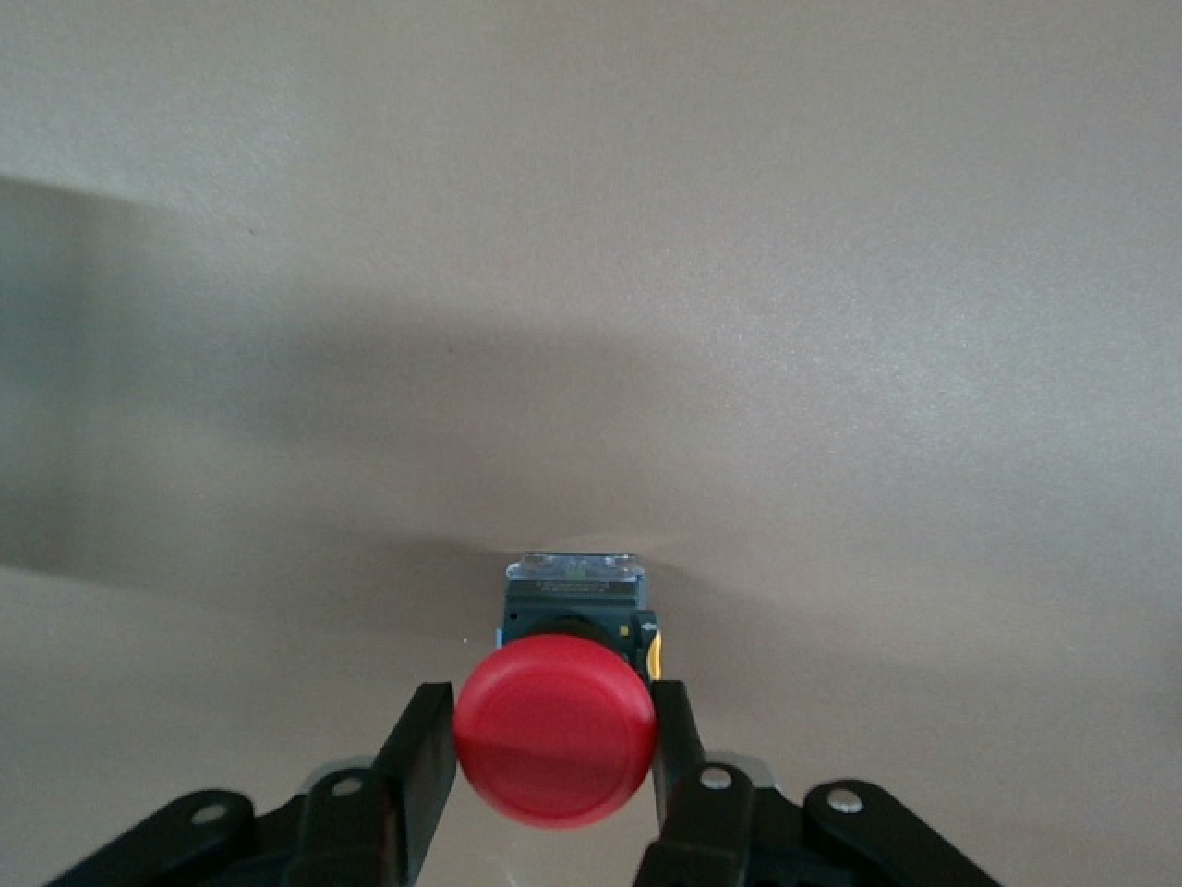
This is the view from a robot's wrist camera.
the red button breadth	3.7 cm.
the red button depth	13.1 cm.
